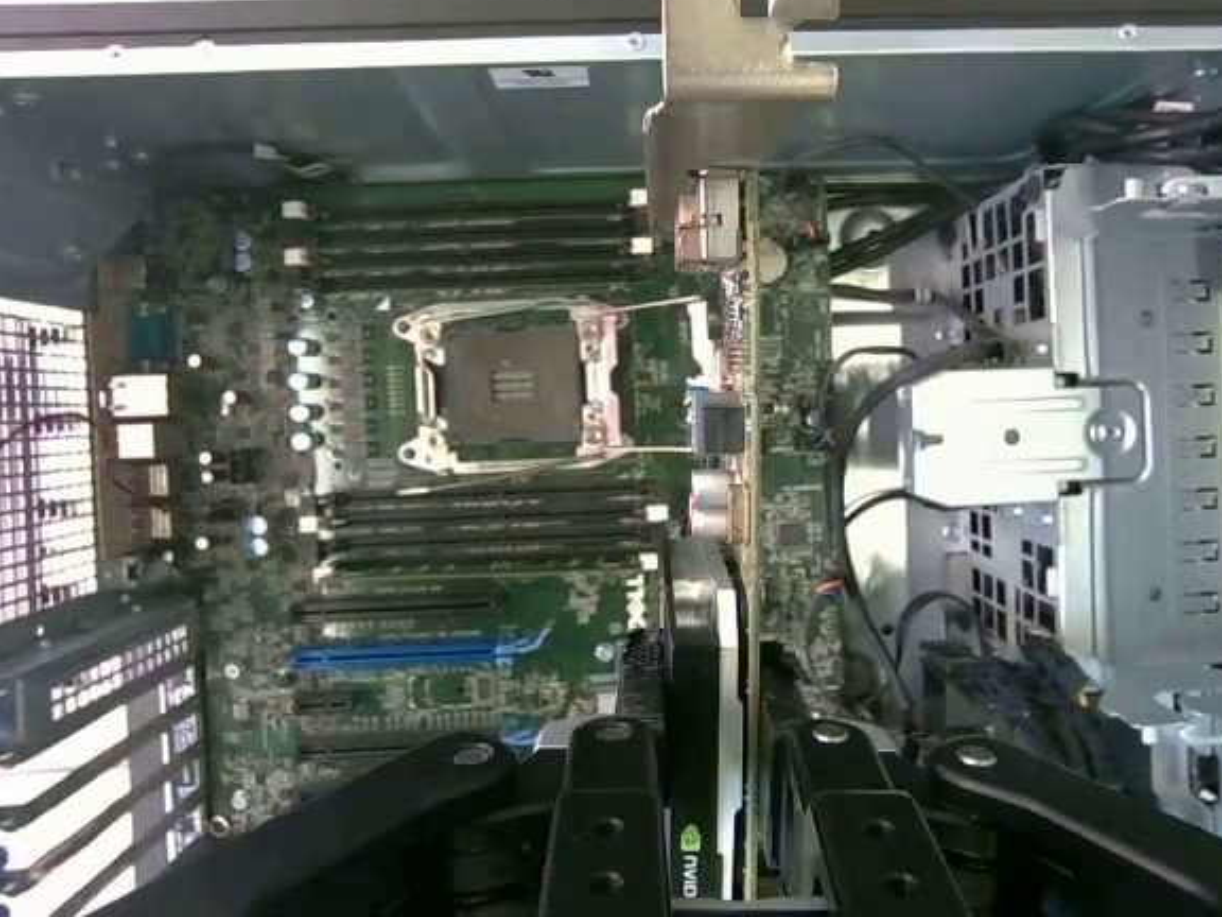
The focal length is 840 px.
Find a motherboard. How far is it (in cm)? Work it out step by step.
Position in the image: (435, 412)
Opposite edges: (131, 522), (817, 450)
Size in pixels = √((817 − 131)² + (522 − 450)²) = 690 px
True size ≈ 29.7 cm
Depth = focal length × true size / size in pixels = 840 × 29.7 / 690 = 36.2 cm
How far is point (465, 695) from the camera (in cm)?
37.2
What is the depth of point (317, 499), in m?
0.36
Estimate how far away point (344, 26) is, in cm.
22.1
